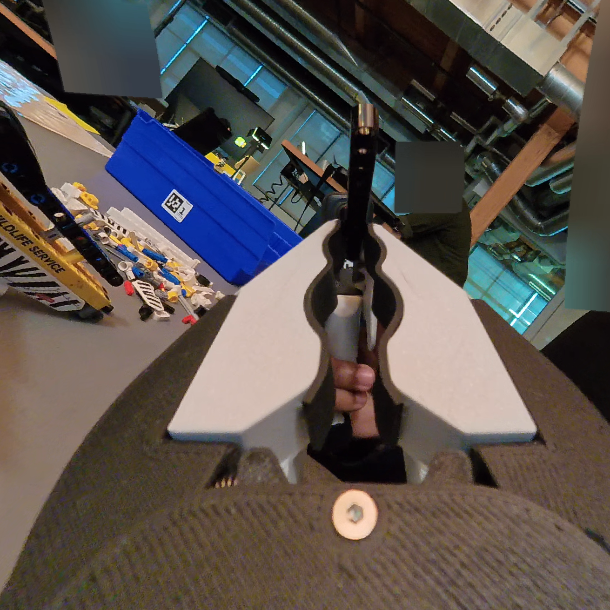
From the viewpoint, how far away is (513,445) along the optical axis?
0.062m

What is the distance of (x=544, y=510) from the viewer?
5.0cm

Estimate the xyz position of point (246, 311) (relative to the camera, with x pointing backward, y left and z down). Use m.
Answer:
(-0.094, 0.013, 0.000)

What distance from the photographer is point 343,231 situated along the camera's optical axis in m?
0.126

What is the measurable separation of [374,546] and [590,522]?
1.23 inches

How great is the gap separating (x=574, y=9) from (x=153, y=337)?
3.791 metres

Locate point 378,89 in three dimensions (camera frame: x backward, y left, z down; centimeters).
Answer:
(-454.8, -100.3, -288.1)

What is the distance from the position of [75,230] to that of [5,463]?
0.110 metres

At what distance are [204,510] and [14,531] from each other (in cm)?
11.2

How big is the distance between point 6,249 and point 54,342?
0.050 meters

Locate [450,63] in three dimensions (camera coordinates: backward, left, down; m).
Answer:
(-3.496, -1.553, -2.582)

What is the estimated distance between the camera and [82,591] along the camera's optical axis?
5.3cm

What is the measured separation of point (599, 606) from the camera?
42mm

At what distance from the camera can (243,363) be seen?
0.268ft

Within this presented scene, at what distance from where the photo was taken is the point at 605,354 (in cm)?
25.1

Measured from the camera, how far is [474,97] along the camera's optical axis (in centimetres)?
368.5

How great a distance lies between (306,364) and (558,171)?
341.2cm

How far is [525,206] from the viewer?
3.708 meters
